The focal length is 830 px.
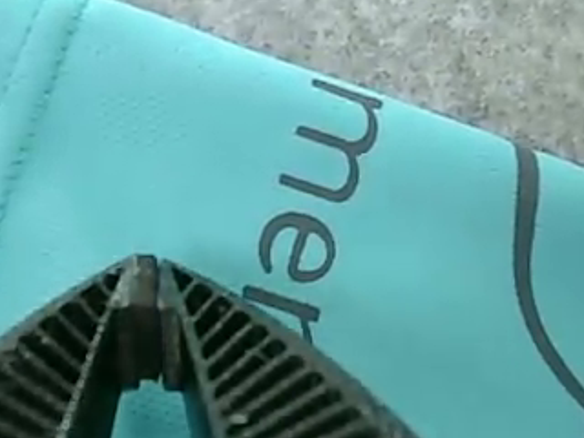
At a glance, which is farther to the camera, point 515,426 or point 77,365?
point 515,426

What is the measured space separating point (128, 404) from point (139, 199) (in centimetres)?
3.2

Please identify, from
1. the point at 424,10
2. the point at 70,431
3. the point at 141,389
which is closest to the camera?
the point at 70,431

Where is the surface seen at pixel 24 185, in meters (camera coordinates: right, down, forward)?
(-0.043, -0.005, 0.131)

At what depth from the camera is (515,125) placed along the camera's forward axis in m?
0.154

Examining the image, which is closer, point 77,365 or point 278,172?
point 77,365

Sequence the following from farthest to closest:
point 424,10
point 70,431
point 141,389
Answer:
point 424,10, point 141,389, point 70,431

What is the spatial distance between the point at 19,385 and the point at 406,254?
6.7cm

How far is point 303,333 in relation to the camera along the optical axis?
0.135 meters

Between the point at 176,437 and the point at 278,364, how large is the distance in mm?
36

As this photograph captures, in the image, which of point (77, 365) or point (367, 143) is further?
point (367, 143)

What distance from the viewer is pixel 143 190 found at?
13.4 cm

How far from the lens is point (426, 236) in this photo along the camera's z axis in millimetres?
138

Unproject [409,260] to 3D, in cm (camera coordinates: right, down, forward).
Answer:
(1.9, 0.6, 13.8)

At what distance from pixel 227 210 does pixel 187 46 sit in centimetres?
2.8

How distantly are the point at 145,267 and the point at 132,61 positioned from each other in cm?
3.6

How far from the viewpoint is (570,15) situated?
15.9 cm

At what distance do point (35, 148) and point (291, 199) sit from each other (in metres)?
0.043

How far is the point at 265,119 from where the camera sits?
137 mm

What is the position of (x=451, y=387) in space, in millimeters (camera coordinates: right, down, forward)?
(25, 26, 137)

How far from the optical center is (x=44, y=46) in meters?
0.132

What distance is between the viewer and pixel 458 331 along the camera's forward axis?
0.138 meters

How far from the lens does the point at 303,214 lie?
137 mm
